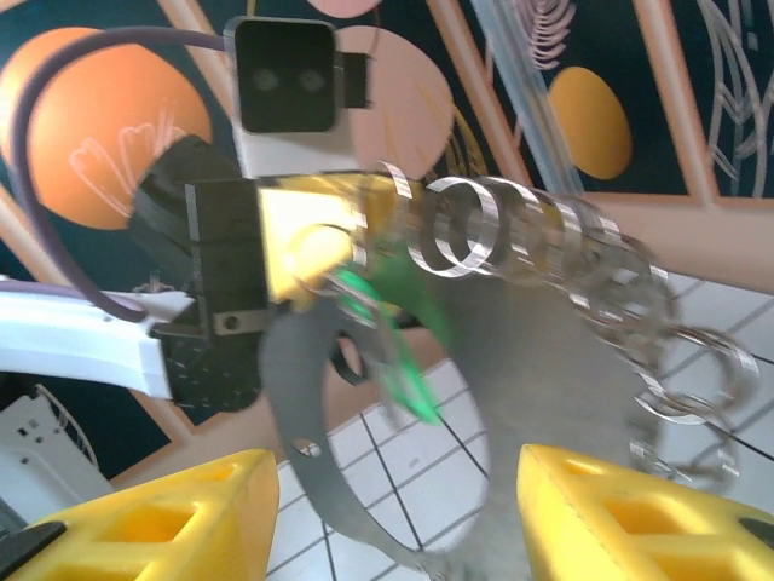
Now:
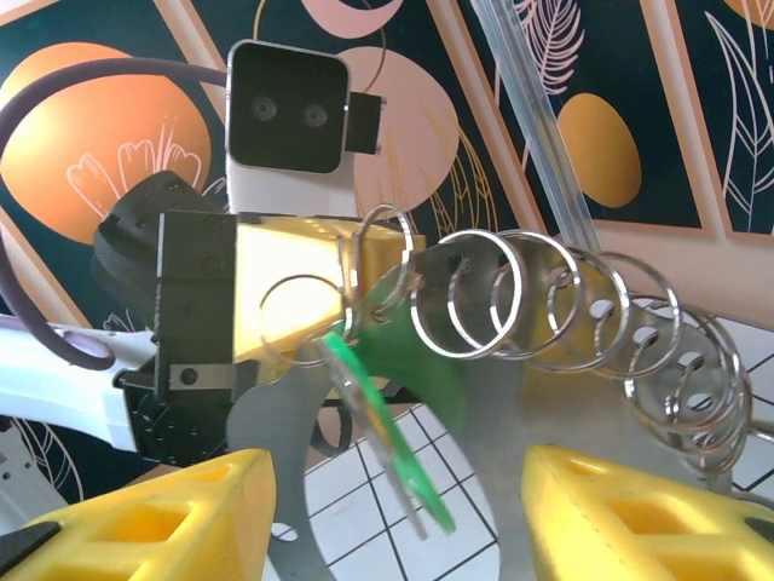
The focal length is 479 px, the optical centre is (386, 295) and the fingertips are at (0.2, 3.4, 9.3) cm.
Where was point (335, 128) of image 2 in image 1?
[329, 88]
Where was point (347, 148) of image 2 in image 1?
[342, 105]
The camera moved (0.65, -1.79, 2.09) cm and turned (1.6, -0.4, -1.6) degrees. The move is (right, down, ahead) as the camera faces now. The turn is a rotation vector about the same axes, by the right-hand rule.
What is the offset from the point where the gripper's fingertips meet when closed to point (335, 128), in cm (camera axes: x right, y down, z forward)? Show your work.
In image 1: (329, 88)
Lens distortion: small
Corrected for the turn = (329, 88) rotated by (-1.6, 0.4, 1.6) degrees = (339, 102)
Parallax in y = 102 - 128 = -26 px
Pixels from centre = 102 - 295 = -193 px
Depth = (focal length × move down - pixels from centre × move ahead) / parallax = (479 × (-1.79) - (-193) × 2.09) / (-26) = (-857.41 - (-403.37)) / (-26) = -454.04 / (-26) = 17.5 cm
Right of the camera = (x - centre x) × depth / focal length = (335 - 386) × 17.5 / 479 = -1.9 cm
Down from the camera = (y - centre y) × depth / focal length = (128 - 295) × 17.5 / 479 = -6.1 cm
From the fingertips = (right, down, depth) - fingertips = (-1.9, -6.1, 17.5) - (0.2, 3.4, 9.3) = (-2.1, -9.5, 8.2) cm
Would the fingertips close on that exact spot? no
